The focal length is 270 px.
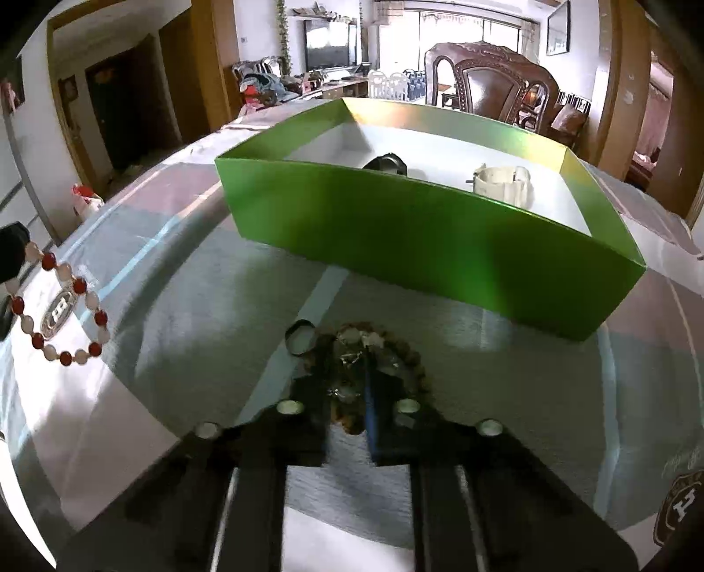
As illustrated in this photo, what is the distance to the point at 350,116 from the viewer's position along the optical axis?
0.287 meters

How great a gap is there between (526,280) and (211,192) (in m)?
0.312

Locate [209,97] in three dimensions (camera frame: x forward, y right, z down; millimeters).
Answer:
(2288, -1624, -2195)

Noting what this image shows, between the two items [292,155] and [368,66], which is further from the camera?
[368,66]

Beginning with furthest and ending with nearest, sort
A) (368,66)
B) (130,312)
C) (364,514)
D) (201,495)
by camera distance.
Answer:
(368,66) → (130,312) → (364,514) → (201,495)

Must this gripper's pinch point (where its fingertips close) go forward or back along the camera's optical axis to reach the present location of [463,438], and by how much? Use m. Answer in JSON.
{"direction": "back", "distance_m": 0.066}

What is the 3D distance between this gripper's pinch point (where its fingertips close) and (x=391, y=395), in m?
0.045

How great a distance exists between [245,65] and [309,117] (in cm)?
323.6

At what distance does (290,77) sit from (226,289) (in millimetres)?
3730

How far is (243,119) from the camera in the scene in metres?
0.496

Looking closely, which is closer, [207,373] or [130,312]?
[207,373]

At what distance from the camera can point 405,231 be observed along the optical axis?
0.454ft

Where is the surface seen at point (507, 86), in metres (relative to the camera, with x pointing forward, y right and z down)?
(0.562, 0.496, -0.622)

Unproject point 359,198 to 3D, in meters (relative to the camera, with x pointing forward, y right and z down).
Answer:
(0.134, 0.006, -0.045)

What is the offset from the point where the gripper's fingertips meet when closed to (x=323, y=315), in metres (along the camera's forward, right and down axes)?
(0.030, -0.016, -0.019)

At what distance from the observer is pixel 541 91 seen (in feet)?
1.678

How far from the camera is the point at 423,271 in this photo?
154mm

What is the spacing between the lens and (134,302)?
0.160 meters

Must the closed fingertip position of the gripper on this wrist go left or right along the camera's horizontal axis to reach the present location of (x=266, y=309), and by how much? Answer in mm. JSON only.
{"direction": "left", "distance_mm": 52}

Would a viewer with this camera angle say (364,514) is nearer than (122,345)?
Yes

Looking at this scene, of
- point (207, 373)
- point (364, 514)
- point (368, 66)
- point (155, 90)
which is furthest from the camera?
point (368, 66)

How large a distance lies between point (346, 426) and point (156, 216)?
303mm

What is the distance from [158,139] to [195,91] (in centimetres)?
129.0

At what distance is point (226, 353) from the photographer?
143 millimetres

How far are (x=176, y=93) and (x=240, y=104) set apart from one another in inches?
49.42

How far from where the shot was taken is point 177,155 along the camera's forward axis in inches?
15.83

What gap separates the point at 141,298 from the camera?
0.540 ft
